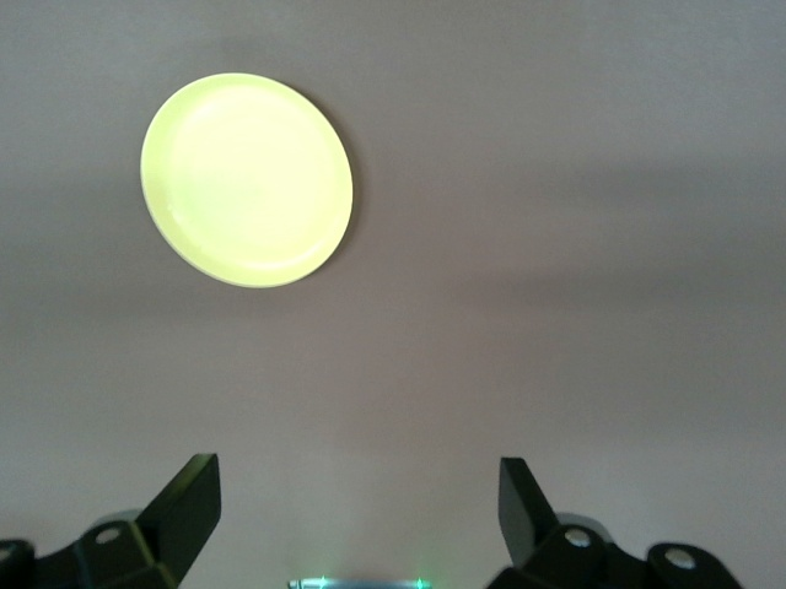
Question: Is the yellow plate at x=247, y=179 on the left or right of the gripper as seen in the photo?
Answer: left

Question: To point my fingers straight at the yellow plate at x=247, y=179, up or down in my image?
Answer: up

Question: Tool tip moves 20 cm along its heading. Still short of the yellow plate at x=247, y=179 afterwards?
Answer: yes

